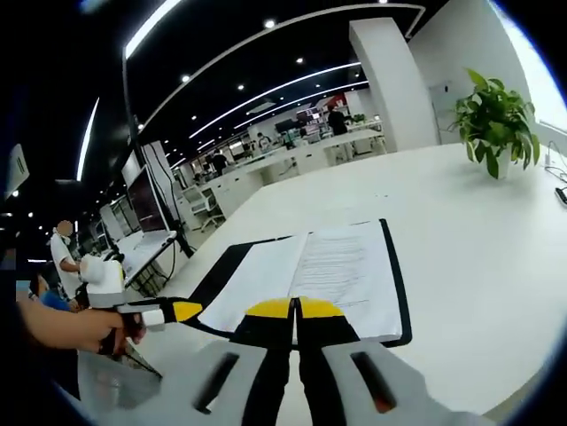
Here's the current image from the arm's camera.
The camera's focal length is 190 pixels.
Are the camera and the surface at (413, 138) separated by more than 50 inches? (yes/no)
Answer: yes
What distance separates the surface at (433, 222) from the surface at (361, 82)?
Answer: It comes to 267.0 inches.
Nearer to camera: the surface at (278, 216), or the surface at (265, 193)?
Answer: Closer: the surface at (278, 216)
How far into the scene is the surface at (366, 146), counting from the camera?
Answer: Looks like 171.9 inches.
